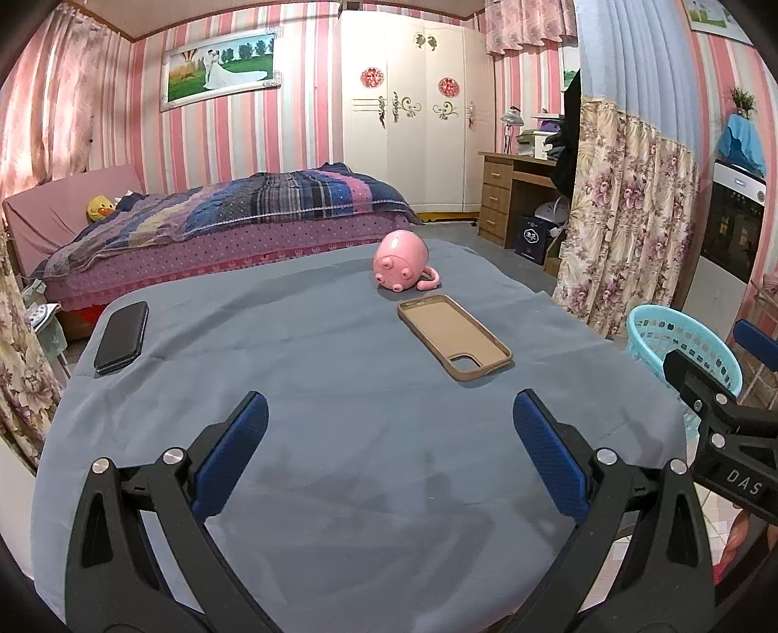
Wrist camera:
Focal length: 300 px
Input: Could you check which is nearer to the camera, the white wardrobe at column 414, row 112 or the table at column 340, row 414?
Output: The closer one is the table.
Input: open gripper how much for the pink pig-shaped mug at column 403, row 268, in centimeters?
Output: Something like 9 cm.
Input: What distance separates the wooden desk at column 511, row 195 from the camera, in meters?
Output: I'd say 2.01 m.
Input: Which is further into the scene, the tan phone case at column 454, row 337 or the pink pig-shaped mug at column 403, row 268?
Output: The pink pig-shaped mug is more distant.
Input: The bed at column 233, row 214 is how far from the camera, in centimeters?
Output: The bed at column 233, row 214 sits about 112 cm away.
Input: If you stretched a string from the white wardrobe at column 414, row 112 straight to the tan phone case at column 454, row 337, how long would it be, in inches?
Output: I get 107 in.
